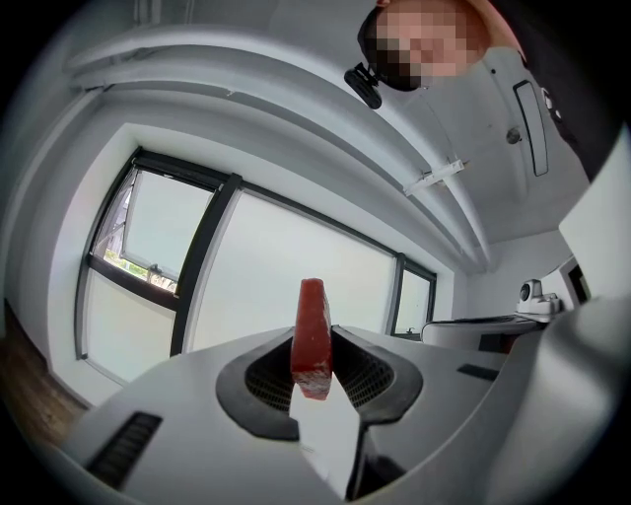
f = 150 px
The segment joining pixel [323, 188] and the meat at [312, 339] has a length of 0.860 m.
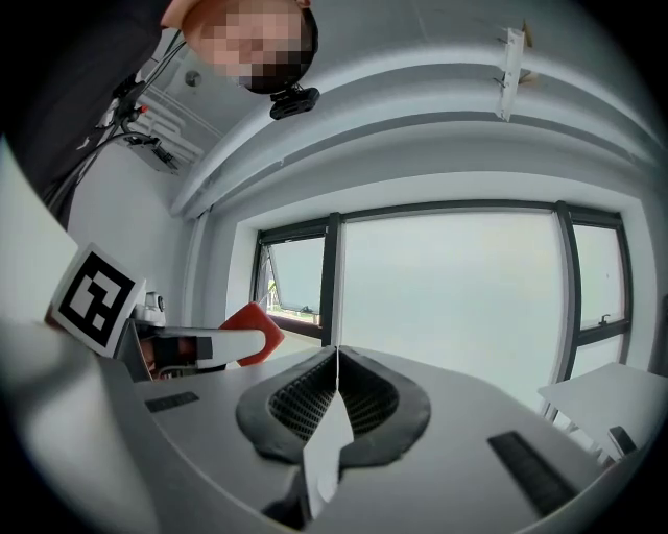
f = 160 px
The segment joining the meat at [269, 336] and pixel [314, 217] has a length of 1.149 m.
